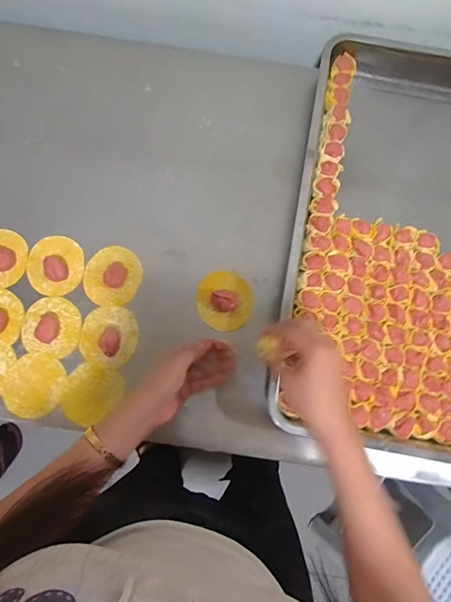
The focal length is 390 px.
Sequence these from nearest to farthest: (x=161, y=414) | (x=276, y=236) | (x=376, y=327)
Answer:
(x=161, y=414), (x=376, y=327), (x=276, y=236)

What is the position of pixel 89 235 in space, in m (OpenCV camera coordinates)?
(-0.226, -0.109, 0.651)

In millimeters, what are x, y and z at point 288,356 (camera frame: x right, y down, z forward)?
(70, 62, 437)

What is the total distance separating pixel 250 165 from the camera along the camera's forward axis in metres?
0.61

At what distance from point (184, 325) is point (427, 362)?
33.2 centimetres

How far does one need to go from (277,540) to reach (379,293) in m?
0.57

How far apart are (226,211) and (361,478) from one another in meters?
0.39

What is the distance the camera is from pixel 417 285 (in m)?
0.54

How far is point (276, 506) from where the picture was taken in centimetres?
83.0

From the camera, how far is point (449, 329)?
1.749 feet

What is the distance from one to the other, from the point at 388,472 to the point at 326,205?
0.37 m

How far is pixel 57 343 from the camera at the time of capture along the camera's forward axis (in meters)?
0.54

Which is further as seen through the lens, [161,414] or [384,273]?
[384,273]

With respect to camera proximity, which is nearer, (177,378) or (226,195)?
(177,378)

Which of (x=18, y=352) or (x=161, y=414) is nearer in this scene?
(x=161, y=414)

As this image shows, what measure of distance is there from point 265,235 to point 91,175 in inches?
11.74

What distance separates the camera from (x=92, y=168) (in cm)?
63.0

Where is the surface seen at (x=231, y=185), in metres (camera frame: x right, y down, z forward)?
(0.009, -0.175, 0.596)

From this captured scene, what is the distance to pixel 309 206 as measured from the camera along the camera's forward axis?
564mm

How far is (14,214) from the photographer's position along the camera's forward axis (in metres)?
0.60

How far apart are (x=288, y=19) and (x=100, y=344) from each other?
601mm

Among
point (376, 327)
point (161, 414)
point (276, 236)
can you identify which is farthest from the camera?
point (276, 236)

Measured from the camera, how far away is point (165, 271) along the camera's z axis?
1.843ft
